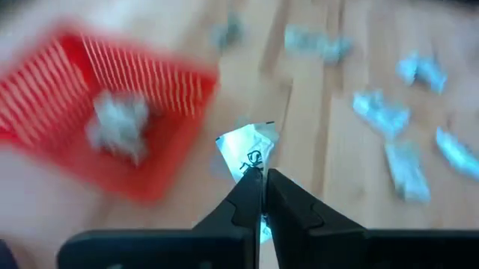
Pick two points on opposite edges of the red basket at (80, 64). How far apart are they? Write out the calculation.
Real size ~ 11.5 cm
Edges: (80, 177), (119, 43)
Size in the image = sqrt((119 - 80)**2 + (177 - 43)**2) = 140 px
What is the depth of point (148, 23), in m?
0.303
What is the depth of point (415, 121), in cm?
25.9
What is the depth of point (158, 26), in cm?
30.1
